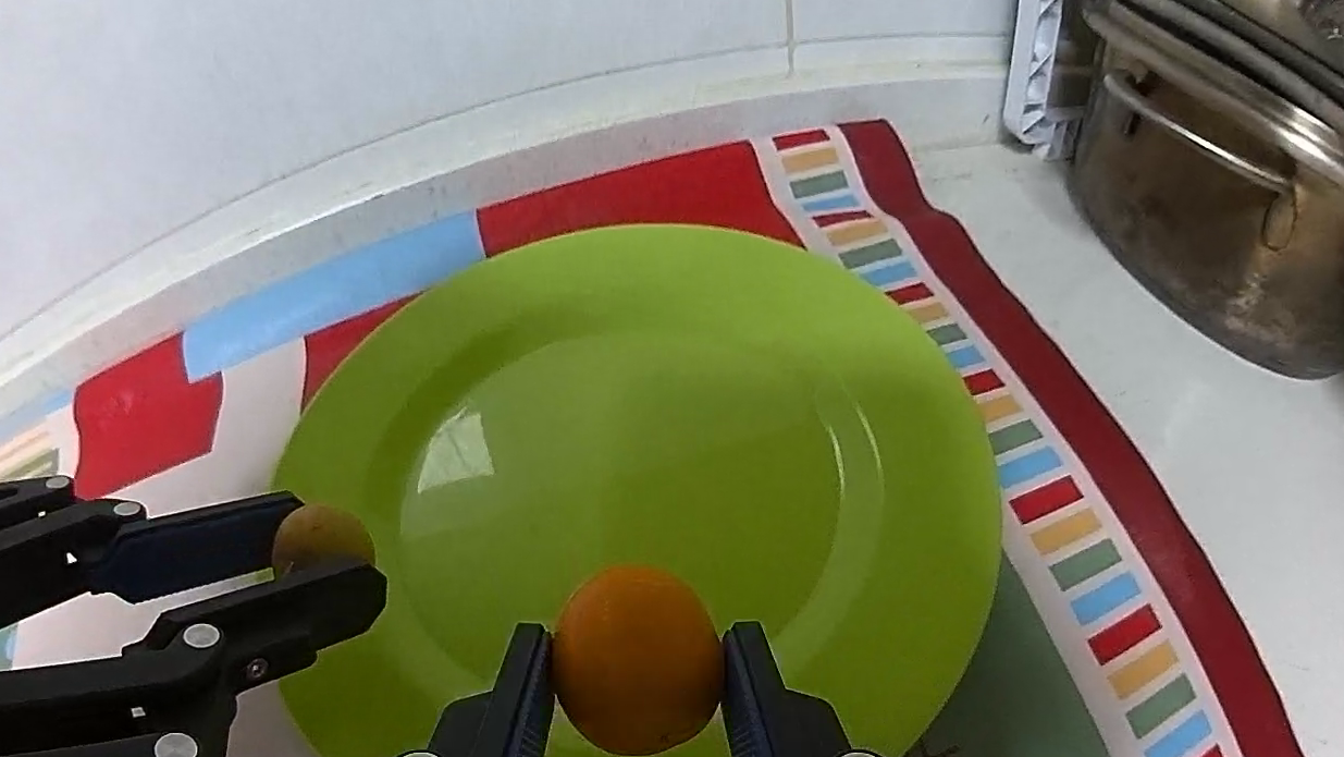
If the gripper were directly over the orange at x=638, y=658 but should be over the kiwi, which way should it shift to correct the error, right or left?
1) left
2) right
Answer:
1
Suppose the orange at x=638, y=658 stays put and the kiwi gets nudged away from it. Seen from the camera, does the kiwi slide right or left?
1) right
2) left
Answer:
2
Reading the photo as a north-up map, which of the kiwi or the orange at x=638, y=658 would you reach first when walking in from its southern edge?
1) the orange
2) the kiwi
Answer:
1
